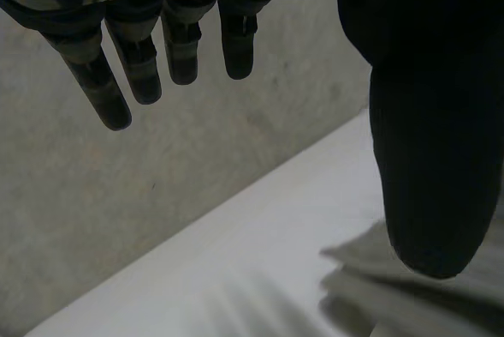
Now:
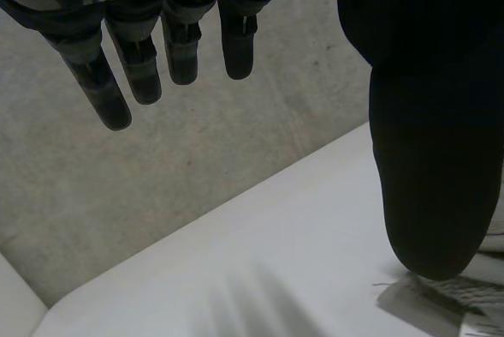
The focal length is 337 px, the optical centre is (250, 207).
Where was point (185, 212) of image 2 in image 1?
[152, 234]
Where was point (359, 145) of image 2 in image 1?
[321, 159]
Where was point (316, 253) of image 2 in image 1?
[283, 273]
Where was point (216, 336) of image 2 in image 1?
out of view
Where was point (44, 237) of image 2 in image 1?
[3, 271]
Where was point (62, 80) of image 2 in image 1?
[15, 107]
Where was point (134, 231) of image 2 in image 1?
[101, 258]
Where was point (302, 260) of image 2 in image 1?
[270, 281]
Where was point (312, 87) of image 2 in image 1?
[273, 104]
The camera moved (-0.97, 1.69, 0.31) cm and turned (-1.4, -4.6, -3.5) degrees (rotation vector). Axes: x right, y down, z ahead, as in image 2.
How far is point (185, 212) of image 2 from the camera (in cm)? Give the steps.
Match in image 1: (152, 234)
Lens distortion: small
Corrected for the turn = (152, 234) rotated by (1.4, 4.6, 3.5) degrees = (180, 220)
Parallax in y = 220 − 212 = 8 px, too small to triangulate
Estimated depth ≈ 64.5 cm
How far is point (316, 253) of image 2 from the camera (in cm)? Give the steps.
Match in image 1: (283, 273)
Lens distortion: small
Corrected for the turn = (283, 273) rotated by (1.4, 4.6, 3.5) degrees = (306, 268)
Parallax in y = 268 − 253 = 15 px
Pixels from centre = 268 − 207 = 61 px
Depth = (focal length × move down − pixels from centre × move ahead) ÷ parallax = (337 × 1.69 − 61 × 0.31) ÷ 15 = (569.53 − 18.91) ÷ 15 = 550.62 ÷ 15 = 36.7 cm
